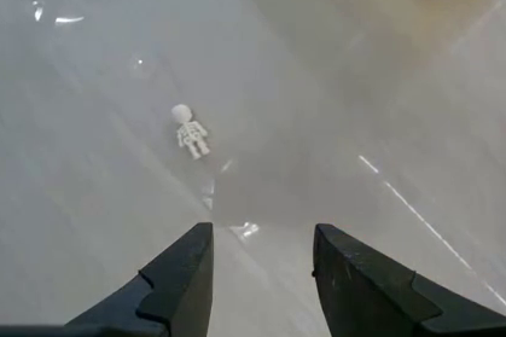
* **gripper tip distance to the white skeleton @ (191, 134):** 0.14 meters
